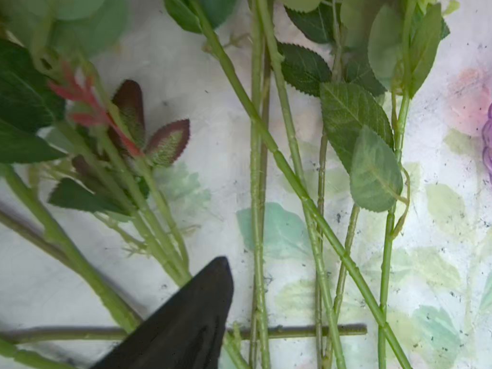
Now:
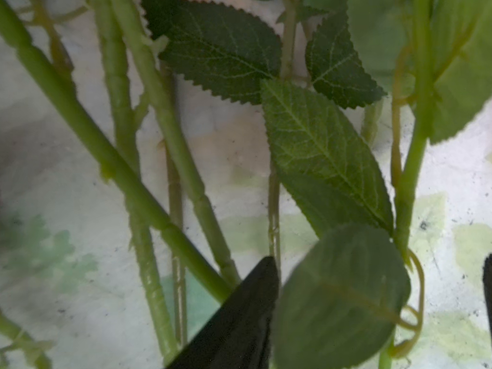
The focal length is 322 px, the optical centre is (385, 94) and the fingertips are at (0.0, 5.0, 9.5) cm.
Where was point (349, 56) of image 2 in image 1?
[367, 71]
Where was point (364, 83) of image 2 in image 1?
[375, 85]
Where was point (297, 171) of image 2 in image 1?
[339, 130]
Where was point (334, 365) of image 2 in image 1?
[367, 206]
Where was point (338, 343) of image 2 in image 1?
[372, 192]
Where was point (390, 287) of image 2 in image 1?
[393, 179]
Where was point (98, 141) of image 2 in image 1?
[250, 103]
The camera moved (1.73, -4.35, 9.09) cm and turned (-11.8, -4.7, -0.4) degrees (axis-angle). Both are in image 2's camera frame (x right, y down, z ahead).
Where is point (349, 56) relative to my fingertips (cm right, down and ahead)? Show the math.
Match in image 1: (367, 71)
Lens distortion: small
Without the rotation = (367, 71) rotated by (11.8, 4.7, 0.4) degrees = (394, 2)
Parallax in y = 2 - 56 = -54 px
Pixels from centre = 2 - 94 = -92 px
Depth = (focal length * move down - pixels from centre * move ahead) / parallax = (322 * (-4.35) - (-92) * 9.09) / (-54) = (-1400.7 - (-836.28)) / (-54) = -564.42 / (-54) = 10.5 cm
Right of the camera = (x - centre x) * depth / focal length = (349 - 385) * 10.5 / 322 = -1.2 cm
Down from the camera = (y - centre y) * depth / focal length = (56 - 94) * 10.5 / 322 = -1.2 cm
From the fingertips = (right, down, depth) - fingertips = (-1.2, -1.2, 10.5) - (0.0, 5.0, 9.5) = (-1.2, -6.2, 1.0) cm
Would closing now pinch that exact spot? no
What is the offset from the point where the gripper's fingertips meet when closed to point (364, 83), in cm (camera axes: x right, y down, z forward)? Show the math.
Match in image 1: (375, 85)
Lens distortion: small
Without the rotation = (375, 85) rotated by (11.8, 4.7, 0.4) degrees = (402, 17)
Parallax in y = 17 - 83 = -66 px
Pixels from centre = 17 - 94 = -77 px
Depth = (focal length * move down - pixels from centre * move ahead) / parallax = (322 * (-4.35) - (-77) * 9.09) / (-66) = (-1400.7 - (-699.93)) / (-66) = -700.77 / (-66) = 10.6 cm
Right of the camera = (x - centre x) * depth / focal length = (364 - 385) * 10.6 / 322 = -0.7 cm
Down from the camera = (y - centre y) * depth / focal length = (83 - 94) * 10.6 / 322 = -0.4 cm
From the fingertips = (right, down, depth) - fingertips = (-0.7, -0.4, 10.6) - (0.0, 5.0, 9.5) = (-0.7, -5.4, 1.1) cm
Would closing now pinch that exact spot? no
